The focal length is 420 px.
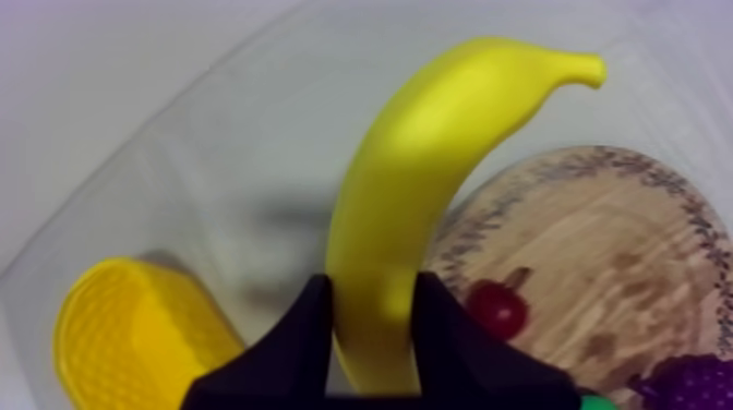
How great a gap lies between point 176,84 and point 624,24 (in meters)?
0.477

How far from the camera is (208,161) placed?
41.6 cm

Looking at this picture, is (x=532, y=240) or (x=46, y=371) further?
(x=46, y=371)

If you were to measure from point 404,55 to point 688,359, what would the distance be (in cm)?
39.6

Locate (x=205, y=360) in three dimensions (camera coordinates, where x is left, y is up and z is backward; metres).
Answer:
(0.123, -0.117, -0.291)

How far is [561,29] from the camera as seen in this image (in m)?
0.351

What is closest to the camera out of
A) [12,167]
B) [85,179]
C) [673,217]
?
[673,217]

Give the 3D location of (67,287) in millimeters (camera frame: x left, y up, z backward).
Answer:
(395, -105, -447)

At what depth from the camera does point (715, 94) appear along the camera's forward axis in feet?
1.029

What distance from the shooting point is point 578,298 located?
1.093 feet

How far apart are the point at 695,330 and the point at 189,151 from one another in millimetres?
547

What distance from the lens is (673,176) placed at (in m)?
0.315

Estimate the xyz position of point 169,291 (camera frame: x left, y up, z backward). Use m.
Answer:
(0.161, -0.069, -0.314)

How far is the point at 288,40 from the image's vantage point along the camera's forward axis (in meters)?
0.402

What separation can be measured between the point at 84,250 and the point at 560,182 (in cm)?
54.0

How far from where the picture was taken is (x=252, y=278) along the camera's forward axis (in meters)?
0.397

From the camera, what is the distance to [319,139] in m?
0.392

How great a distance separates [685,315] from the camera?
30.4 cm

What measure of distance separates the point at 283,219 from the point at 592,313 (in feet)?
0.984

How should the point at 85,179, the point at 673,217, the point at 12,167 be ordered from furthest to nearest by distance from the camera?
the point at 85,179
the point at 12,167
the point at 673,217

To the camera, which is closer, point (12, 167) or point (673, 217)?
point (673, 217)

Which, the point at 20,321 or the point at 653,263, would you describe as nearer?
the point at 653,263

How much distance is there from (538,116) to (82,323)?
49.2 centimetres
